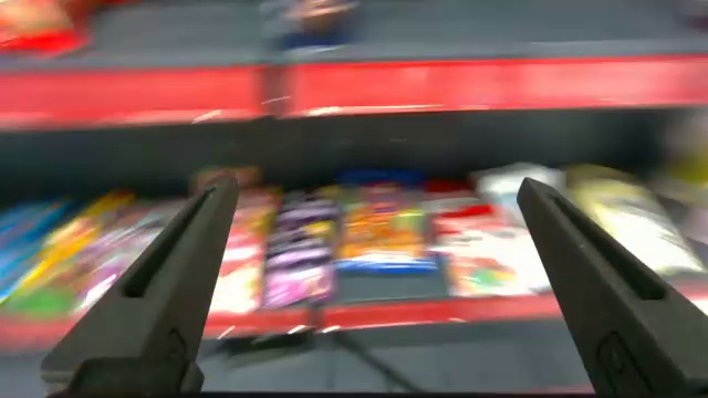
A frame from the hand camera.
**Which one is less deep in the scene, the point at (x=200, y=104) or the point at (x=611, y=174)? Answer in JSON.**
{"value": "point at (x=200, y=104)"}

**Answer this for the image: the point at (x=167, y=66) closer to the camera than the point at (x=445, y=379)? Answer in JSON.**
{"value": true}

**i need the depth for the point at (x=604, y=61)
Measure in inches. Answer in JSON.**
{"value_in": 11.6}

**Quick one: depth of the point at (x=552, y=39)? Measure in inches. Answer in JSON.**
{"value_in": 12.0}

**What is the distance between the camera and the point at (x=149, y=83)? Measure in inches. Answer in JSON.**
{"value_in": 11.4}

